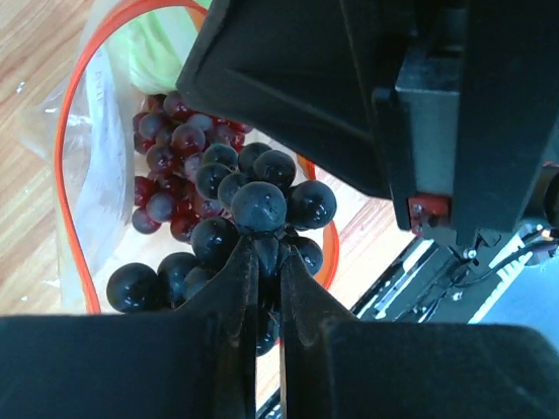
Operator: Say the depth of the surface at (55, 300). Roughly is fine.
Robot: Approximately 0.32 metres.
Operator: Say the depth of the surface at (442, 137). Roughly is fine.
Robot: Approximately 0.06 metres.
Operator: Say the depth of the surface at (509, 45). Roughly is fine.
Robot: Approximately 0.04 metres.
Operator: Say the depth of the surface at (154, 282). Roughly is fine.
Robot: Approximately 0.14 metres.
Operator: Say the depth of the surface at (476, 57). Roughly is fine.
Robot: Approximately 0.04 metres.
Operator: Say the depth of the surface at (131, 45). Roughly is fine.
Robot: Approximately 0.24 metres.
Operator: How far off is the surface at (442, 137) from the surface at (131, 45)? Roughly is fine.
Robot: I'd say 0.23 metres.
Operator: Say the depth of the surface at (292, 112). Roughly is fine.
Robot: 0.11 metres, roughly.
